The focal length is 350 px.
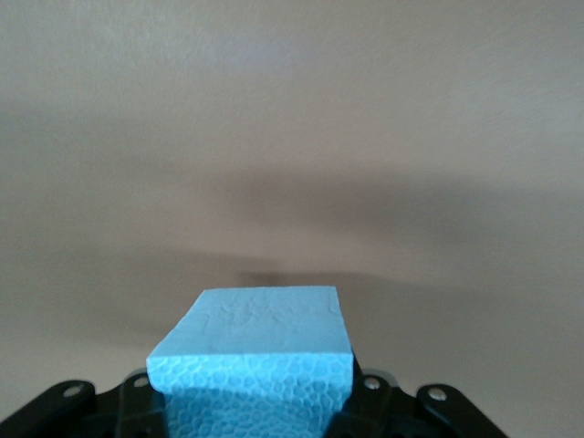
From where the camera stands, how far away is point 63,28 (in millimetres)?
166

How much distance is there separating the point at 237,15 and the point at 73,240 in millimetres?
149

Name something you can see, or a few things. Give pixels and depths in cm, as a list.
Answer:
- blue block [256,352]: 10.7 cm

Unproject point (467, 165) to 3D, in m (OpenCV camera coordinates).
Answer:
(0.092, -0.029, 0.186)

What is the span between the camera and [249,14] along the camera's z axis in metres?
0.165

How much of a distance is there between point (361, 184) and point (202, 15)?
0.113 metres

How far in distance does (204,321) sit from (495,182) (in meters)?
0.163

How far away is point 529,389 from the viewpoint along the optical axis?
227 millimetres

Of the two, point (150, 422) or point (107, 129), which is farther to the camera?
point (107, 129)

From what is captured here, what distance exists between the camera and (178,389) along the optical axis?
0.108 meters

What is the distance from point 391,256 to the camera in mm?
200

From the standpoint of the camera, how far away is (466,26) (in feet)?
0.547

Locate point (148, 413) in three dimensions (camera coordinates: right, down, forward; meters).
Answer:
(-0.040, 0.052, 0.095)

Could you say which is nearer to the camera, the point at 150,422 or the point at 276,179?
the point at 150,422

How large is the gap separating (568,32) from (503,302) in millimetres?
145

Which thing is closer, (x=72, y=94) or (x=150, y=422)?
(x=150, y=422)

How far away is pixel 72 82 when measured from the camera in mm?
173

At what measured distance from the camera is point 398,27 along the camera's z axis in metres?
0.167
